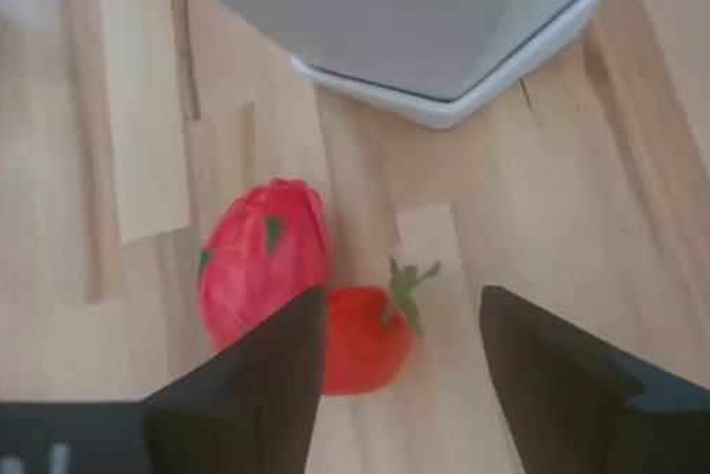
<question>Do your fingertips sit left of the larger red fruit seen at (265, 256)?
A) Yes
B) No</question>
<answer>B</answer>
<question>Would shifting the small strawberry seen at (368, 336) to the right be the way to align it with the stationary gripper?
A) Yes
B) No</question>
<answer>A</answer>
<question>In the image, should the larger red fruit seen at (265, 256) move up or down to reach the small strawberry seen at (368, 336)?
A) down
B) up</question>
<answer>A</answer>
